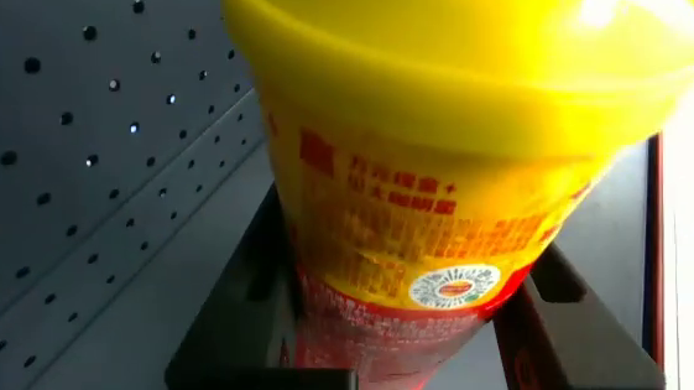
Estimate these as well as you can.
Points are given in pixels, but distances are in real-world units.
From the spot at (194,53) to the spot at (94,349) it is 17.3 centimetres.
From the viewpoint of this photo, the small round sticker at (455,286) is 6.8 centimetres away.
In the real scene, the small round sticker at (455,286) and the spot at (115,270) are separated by 22.9 centimetres, point to point.
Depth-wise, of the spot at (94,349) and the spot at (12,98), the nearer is the spot at (12,98).
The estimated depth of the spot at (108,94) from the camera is 19.6 centimetres.
